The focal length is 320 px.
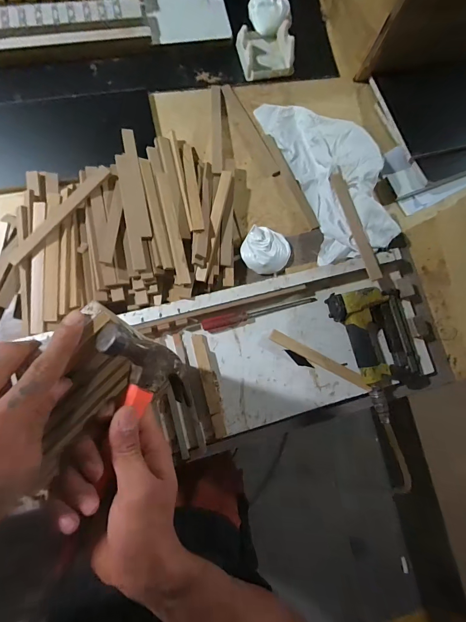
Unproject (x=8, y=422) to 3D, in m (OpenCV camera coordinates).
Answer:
(-0.134, 0.066, 0.188)

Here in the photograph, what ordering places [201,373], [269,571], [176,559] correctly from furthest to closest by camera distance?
1. [269,571]
2. [201,373]
3. [176,559]

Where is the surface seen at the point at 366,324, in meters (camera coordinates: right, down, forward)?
(0.246, 0.025, 0.581)

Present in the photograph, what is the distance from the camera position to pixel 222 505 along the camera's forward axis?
58.6 cm

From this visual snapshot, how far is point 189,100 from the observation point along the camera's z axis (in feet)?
2.269

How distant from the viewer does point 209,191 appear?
2.066ft

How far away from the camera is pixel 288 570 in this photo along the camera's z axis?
1.236 meters

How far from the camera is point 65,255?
0.561m

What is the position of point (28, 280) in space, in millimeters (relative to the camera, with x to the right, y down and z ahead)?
(-355, -52, 548)

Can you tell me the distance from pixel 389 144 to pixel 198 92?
1.456ft

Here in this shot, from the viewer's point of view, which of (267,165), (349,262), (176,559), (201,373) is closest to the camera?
(176,559)

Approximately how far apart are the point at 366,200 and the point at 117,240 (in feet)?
1.620

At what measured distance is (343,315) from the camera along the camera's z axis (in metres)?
0.588

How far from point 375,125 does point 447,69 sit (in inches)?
12.52

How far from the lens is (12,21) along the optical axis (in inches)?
24.87

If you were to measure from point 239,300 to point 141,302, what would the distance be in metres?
0.178

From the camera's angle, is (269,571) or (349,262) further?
(269,571)

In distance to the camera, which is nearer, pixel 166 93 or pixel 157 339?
pixel 157 339

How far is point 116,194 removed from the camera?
1.907 ft

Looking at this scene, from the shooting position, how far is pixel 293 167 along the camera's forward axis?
2.289ft

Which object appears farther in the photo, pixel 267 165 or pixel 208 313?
pixel 267 165

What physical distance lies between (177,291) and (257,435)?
948 mm

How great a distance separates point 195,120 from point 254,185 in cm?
19.0
